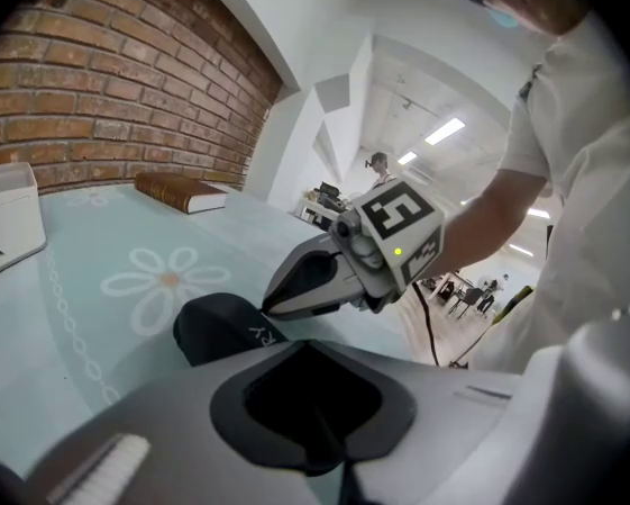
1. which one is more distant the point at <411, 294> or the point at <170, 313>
the point at <411, 294>
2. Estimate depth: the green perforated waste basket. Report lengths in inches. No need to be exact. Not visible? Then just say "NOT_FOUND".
NOT_FOUND
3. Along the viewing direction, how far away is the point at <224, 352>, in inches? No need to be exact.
approx. 4 inches
